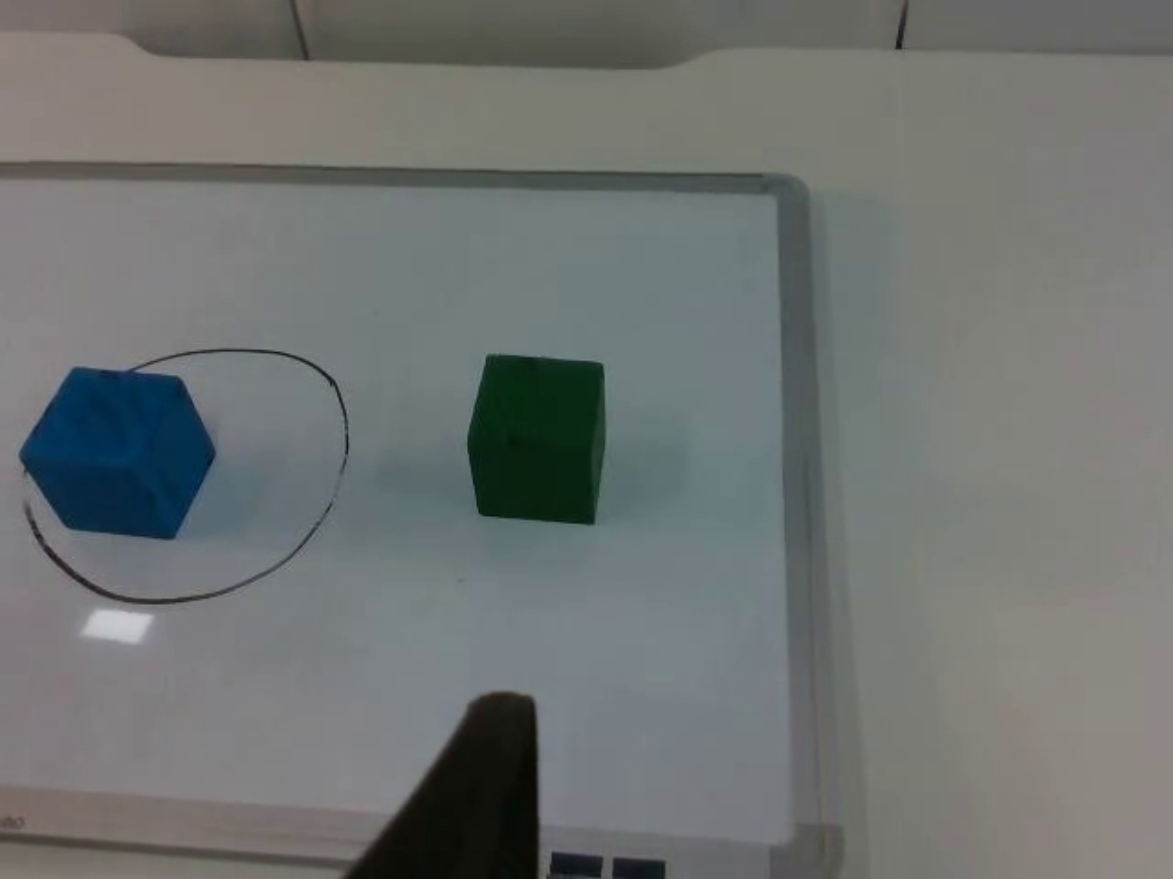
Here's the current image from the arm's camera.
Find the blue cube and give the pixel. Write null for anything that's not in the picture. <120, 453>
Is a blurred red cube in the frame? no
